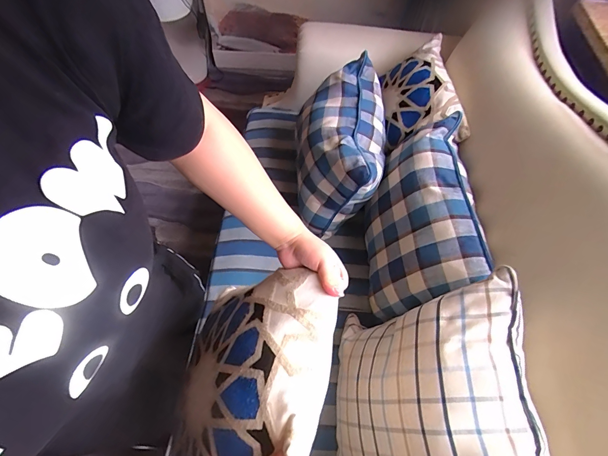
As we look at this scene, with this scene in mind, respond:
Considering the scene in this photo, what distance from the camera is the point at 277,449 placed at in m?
0.414

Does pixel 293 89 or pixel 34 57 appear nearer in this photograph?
pixel 34 57

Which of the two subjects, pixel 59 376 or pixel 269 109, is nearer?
pixel 59 376

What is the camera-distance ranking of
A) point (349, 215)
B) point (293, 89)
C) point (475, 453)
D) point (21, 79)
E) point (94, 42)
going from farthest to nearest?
point (293, 89) → point (349, 215) → point (475, 453) → point (94, 42) → point (21, 79)

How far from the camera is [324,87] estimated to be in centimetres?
100.0

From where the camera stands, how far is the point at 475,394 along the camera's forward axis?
20.22 inches

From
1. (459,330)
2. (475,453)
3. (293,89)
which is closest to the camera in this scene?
(475,453)

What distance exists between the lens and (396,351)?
0.639 metres

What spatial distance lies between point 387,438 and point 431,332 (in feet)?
0.650

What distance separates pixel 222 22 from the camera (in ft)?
5.815

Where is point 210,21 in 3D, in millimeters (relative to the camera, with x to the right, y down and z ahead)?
(-493, -1086, 1804)

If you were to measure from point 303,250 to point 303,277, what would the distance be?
0.137 ft

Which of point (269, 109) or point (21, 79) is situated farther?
point (269, 109)

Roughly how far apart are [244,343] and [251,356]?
0.083ft

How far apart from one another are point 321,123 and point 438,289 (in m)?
0.515

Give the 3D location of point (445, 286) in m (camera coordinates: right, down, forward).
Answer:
(0.283, 0.117, 0.687)

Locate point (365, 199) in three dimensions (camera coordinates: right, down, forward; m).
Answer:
(0.161, -0.074, 0.900)

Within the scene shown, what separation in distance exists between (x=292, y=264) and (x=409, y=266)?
0.350 m

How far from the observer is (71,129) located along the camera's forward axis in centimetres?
20.9

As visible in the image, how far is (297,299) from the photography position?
493 millimetres

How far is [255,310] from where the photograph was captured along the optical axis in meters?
0.516

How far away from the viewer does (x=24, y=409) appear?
0.696 feet

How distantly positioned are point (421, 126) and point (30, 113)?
2.878ft
